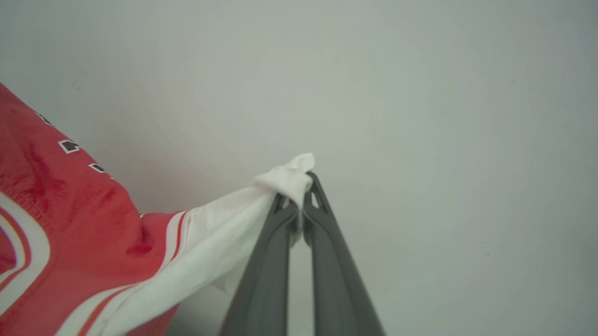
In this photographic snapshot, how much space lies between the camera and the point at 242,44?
0.262 metres

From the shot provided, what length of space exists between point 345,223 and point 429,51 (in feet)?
0.808

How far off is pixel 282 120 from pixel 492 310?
0.445 metres

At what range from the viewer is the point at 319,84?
282 mm

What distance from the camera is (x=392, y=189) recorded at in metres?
0.304

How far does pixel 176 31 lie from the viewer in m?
0.268

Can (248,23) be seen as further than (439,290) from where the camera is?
No

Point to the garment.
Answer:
(70, 219)

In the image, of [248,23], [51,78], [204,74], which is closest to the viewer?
[248,23]

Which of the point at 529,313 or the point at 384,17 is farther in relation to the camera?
the point at 529,313

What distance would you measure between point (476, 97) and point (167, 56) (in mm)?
384

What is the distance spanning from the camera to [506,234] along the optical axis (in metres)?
0.300

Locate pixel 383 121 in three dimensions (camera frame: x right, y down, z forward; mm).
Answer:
(112, -58, 295)

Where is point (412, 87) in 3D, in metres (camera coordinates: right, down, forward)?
(0.144, -0.099, 0.282)

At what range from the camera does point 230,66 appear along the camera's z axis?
0.896 ft

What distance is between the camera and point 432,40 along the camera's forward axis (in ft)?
0.868

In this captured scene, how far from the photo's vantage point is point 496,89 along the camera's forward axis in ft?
0.854

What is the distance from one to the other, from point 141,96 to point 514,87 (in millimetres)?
471
